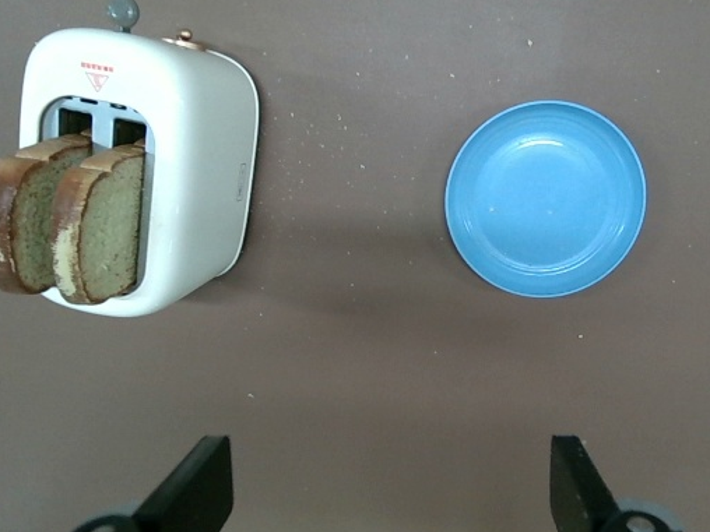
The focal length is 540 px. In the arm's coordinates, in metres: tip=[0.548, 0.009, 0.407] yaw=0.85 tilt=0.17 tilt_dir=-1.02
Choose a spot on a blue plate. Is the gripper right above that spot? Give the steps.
Blue plate: at (544, 204)
Going straight down, the gripper lands at: (436, 203)
Offset right in the picture ≈ 0.111 m
Offset up in the picture ≈ -0.002 m
Picture right, in the arm's axes = (cos(yaw), sin(yaw)) = (cos(0.85), sin(0.85)) = (0.660, 0.751)
Picture up, in the arm's axes = (-sin(yaw), cos(yaw)) = (-0.751, 0.660)
Move = offset right × picture right + offset up × picture up = 0.111 × (0.660, 0.751) + (-0.002) × (-0.751, 0.660) = (0.075, 0.082) m
Target = tip + move = (0.548, 0.009) + (0.075, 0.082) = (0.623, 0.091) m
Length of the move = √(0.075² + 0.082²) = 0.111 m
Lined up (within 0.02 m)? 0.111 ≥ 0.02, so no
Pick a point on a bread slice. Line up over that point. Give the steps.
Bread slice: at (20, 187)
Going straight down, the gripper lands at: (436, 203)
Offset right in the picture ≈ -0.260 m
Offset up in the picture ≈ 0.055 m
Picture right, in the arm's axes = (cos(yaw), sin(yaw)) = (cos(0.85), sin(0.85)) = (0.660, 0.751)
Picture up, in the arm's axes = (-sin(yaw), cos(yaw)) = (-0.751, 0.660)
Move = offset right × picture right + offset up × picture up = -0.260 × (0.660, 0.751) + 0.055 × (-0.751, 0.660) = (-0.213, -0.159) m
Target = tip + move = (0.548, 0.009) + (-0.213, -0.159) = (0.335, -0.150) m
Length of the move = √((-0.213)² + (-0.159)²) = 0.266 m
Already lined up (within 0.02 m)? 0.266 ≥ 0.02, so no
